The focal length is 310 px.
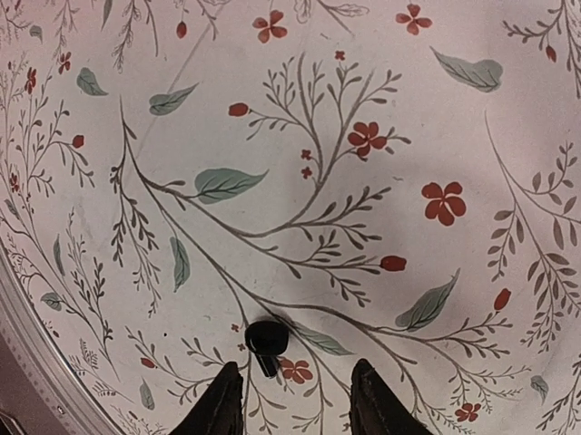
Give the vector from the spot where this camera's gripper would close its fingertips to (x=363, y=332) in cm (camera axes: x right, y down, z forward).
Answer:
(2.8, -0.5, 2.4)

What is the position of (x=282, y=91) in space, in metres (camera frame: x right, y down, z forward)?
(-0.003, -0.046, 0.109)

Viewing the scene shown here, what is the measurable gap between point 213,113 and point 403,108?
7.3 centimetres

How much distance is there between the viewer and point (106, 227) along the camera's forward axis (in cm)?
14.3

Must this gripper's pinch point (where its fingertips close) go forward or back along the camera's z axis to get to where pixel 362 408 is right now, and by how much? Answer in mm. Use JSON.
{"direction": "back", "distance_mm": 17}

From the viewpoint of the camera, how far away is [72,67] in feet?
0.441

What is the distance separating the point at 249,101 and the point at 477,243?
101mm

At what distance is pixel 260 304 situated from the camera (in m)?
0.127

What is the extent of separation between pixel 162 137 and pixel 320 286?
0.093 m

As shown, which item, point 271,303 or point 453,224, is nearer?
point 453,224

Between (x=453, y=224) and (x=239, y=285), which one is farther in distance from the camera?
(x=239, y=285)

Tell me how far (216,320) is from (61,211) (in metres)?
0.119

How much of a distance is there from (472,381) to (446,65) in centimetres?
13.1

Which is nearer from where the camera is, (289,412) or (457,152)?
(457,152)

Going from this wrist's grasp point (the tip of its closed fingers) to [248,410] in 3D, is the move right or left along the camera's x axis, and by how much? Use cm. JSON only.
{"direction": "left", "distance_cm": 2.5}

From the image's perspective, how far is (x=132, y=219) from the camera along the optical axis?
137mm

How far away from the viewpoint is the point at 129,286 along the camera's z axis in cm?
14.6

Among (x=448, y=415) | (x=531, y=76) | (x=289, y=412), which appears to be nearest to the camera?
(x=531, y=76)

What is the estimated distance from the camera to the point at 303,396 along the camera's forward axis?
0.429 ft

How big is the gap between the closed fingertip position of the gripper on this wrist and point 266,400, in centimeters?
6.1

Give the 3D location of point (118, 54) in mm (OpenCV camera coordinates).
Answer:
(-87, -81, 125)

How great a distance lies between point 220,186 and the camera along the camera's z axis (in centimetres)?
12.2

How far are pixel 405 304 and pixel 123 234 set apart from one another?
0.442 ft

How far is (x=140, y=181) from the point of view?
0.132 m

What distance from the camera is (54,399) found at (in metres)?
0.212

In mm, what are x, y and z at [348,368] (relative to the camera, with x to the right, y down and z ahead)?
(24, 66, 122)

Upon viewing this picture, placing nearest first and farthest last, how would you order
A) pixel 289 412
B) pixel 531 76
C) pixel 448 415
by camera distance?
pixel 531 76
pixel 448 415
pixel 289 412
